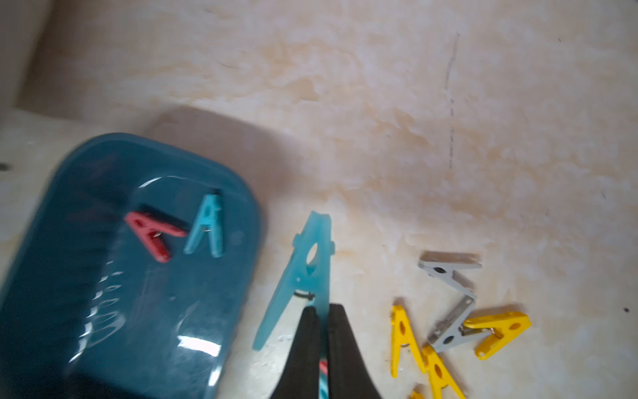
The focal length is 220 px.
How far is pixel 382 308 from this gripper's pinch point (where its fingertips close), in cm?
14.3

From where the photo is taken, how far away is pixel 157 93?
0.25 m

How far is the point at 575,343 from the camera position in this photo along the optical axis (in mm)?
210

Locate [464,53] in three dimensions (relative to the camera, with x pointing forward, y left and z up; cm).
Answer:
(25.2, -16.4, 15.2)

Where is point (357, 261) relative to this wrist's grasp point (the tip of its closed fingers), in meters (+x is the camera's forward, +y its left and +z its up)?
(0.128, -0.033, -0.008)

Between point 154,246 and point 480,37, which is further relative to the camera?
point 480,37

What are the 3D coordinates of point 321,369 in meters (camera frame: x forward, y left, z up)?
(0.076, -0.001, -0.054)

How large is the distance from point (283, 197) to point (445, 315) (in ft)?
0.63

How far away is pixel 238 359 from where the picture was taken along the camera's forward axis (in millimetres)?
210

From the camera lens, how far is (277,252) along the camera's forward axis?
223mm

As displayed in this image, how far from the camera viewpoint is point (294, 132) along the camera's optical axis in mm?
243

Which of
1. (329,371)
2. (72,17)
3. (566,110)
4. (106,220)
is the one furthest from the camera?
(72,17)

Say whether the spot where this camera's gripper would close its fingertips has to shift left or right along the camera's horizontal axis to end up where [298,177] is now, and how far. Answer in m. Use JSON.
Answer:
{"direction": "left", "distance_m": 0.026}

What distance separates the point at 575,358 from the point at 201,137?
0.42 m

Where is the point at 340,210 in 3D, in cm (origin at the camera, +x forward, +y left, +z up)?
(23.0, -2.2, -1.2)

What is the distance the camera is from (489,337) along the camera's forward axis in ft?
0.69

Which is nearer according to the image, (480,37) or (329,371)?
(329,371)

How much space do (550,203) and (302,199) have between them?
25.6cm

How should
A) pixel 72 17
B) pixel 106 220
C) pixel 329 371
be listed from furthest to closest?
pixel 72 17
pixel 106 220
pixel 329 371

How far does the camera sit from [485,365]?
0.21 meters

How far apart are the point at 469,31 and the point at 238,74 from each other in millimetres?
268

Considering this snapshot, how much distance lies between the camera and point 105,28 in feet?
0.86

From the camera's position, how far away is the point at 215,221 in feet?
0.72

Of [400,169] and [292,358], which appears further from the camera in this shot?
[400,169]

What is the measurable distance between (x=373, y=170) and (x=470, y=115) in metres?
0.12

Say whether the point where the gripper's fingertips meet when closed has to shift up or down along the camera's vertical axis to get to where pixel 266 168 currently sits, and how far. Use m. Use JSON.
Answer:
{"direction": "up", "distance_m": 0.080}
